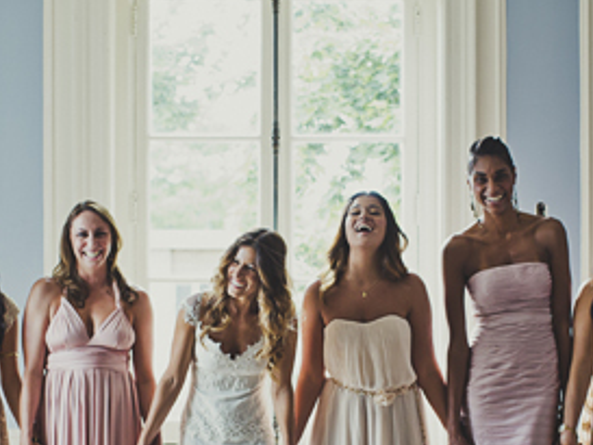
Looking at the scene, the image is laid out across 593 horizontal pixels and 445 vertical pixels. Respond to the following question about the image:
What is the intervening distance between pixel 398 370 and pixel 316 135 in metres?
1.33

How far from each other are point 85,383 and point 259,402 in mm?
564

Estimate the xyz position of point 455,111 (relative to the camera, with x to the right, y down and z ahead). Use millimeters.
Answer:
(627, -434, 4199)

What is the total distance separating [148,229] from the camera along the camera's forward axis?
440 centimetres

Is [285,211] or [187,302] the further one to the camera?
[285,211]

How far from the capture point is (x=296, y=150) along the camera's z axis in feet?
14.5

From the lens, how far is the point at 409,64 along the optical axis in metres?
4.44

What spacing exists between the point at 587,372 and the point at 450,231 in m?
0.93

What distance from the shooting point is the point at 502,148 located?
3580mm

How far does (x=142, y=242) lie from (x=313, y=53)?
3.48 feet

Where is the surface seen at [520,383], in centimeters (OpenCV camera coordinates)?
(74, 53, 344)

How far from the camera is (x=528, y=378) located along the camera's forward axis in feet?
11.3

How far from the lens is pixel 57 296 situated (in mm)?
3428

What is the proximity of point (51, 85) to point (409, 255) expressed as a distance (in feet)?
5.24

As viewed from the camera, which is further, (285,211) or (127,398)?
(285,211)

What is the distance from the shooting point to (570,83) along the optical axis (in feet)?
13.9

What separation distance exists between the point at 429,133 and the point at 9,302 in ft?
6.07

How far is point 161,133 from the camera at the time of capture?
444 cm

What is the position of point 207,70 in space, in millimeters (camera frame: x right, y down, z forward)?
(-369, -627, 4454)

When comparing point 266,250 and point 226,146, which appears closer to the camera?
point 266,250

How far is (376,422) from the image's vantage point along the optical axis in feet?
11.2
